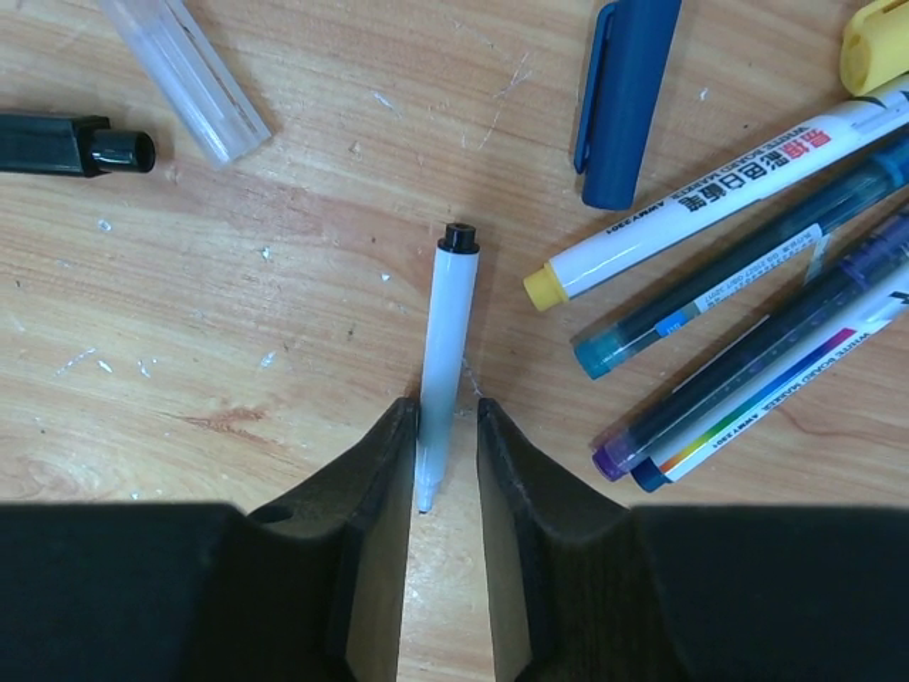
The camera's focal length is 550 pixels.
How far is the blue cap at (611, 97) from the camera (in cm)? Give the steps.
Physical span ~ 1.4 cm
Endpoints: (585, 91), (654, 107)
Span in the image = sqrt((654 - 585)**2 + (107 - 91)**2) = 71 px
Depth = focal length * physical span / span in the image = 550 * 1.4 / 71 = 10.8 cm
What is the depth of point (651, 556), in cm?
3.4
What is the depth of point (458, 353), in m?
0.14
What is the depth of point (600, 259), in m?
0.12
